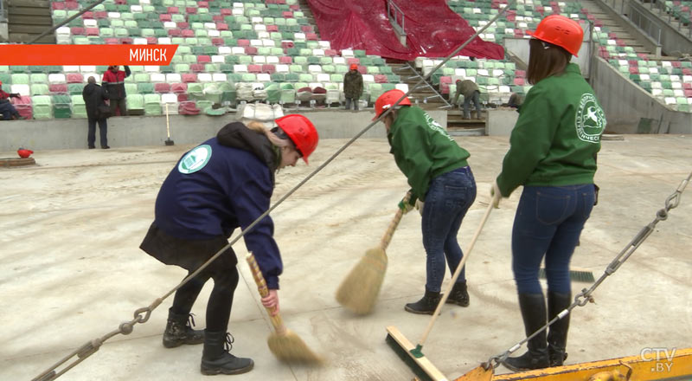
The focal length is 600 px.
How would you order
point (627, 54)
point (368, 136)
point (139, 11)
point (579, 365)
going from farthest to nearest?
point (627, 54) → point (139, 11) → point (368, 136) → point (579, 365)

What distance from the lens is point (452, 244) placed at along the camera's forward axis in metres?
3.96

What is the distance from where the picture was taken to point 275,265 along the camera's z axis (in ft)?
9.21

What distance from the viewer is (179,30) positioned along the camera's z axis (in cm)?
1612

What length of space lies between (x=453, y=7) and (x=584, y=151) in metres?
19.8

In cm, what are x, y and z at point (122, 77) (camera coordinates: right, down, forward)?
(-464, -234, 1243)

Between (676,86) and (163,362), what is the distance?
18.5 m

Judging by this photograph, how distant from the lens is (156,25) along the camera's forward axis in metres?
16.1

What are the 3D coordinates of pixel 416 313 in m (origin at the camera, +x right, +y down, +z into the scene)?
(0.46, 0.80, 3.93)

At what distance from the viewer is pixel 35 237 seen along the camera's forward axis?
18.6 ft

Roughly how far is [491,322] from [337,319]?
38.6 inches

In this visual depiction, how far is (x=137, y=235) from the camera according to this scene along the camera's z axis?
227 inches

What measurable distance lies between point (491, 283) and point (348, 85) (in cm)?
1008

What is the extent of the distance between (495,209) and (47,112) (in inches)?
384

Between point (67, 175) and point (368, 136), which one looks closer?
point (67, 175)

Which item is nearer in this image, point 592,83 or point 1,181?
point 1,181

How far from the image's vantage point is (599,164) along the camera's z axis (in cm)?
979

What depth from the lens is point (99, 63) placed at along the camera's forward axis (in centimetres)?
1416

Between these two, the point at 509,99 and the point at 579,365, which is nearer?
the point at 579,365

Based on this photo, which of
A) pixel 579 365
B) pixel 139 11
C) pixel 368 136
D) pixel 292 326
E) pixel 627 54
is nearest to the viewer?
pixel 579 365

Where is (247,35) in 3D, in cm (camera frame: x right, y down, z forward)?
(-276, -435, 1684)

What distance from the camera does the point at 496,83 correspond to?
54.4 ft

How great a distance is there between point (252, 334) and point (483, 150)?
898 centimetres
